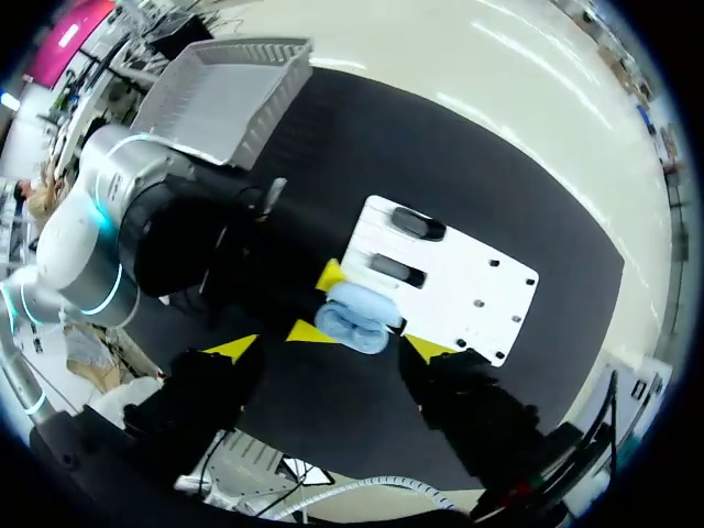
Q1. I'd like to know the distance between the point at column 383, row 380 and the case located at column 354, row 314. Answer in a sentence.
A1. That's roughly 8.3 inches.

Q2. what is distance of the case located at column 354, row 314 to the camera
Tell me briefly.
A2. 5.5 inches.

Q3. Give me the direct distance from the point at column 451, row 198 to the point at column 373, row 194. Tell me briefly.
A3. Estimated: 4.2 inches.

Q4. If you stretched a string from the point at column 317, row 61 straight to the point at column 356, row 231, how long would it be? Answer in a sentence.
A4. It comes to 12.7 inches.

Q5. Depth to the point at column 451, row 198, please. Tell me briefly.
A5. 11.1 inches.

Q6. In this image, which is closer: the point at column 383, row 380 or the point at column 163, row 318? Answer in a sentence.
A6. The point at column 383, row 380 is nearer.

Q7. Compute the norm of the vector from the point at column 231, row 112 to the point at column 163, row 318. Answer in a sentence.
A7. I'd say 15.7 inches.

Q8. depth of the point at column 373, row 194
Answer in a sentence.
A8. The camera is 11.5 inches from the point at column 373, row 194.

